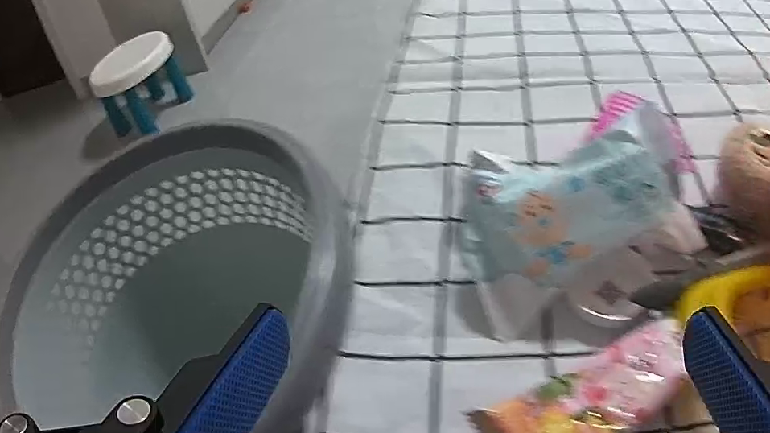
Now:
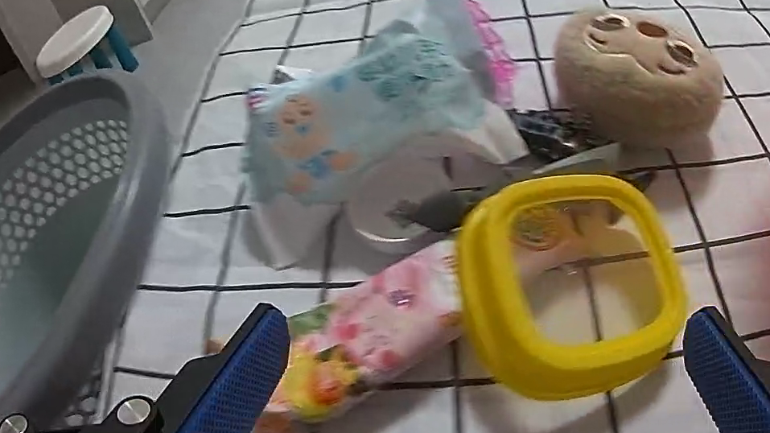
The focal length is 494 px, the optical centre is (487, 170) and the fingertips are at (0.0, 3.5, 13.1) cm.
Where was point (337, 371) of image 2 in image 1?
[596, 429]
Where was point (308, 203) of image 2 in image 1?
[543, 285]
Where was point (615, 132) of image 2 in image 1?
out of view
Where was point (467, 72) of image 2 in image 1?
[665, 177]
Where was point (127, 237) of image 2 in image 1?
[330, 304]
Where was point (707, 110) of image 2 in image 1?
out of view
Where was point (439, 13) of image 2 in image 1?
[644, 124]
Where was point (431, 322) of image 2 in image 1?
[668, 383]
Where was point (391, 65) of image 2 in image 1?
[623, 172]
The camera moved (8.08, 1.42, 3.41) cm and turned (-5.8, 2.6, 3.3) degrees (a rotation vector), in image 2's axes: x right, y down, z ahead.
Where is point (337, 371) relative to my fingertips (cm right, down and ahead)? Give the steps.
In image 1: (596, 429)
Lens distortion: too large to triangulate
Estimated depth ~ 13.1 cm
Right of the camera ~ -4.4 cm
Down from the camera ~ 5.9 cm
From the fingertips = (right, down, depth) - fingertips = (-4.4, 5.9, 13.1) - (0.0, 3.5, 13.1) = (-4.4, 2.4, 0.0) cm
Is that point where the fingertips would close? no
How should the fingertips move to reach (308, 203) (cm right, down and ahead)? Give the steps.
In image 1: (543, 285)
Lens distortion: small
Corrected for the turn = (543, 285) rotated by (5.8, -2.6, -3.3) degrees = (525, 230)
Disparity in x = 525 - 308 = 217 px
Pixels from centre = 525 - 487 = 38 px
Depth = (focal length * move right - pixels from centre * move ahead) / disparity = (494 * 8.08 - 38 * 3.41) / 217 = (3991.52 - 129.58) / 217 = 3861.94 / 217 = 17.8 cm
Right of the camera ~ -6.8 cm
Down from the camera ~ 1.2 cm
From the fingertips = (right, down, depth) - fingertips = (-6.8, 1.2, 17.8) - (0.0, 3.5, 13.1) = (-6.8, -2.3, 4.7) cm
Is that point where the fingertips would close? no
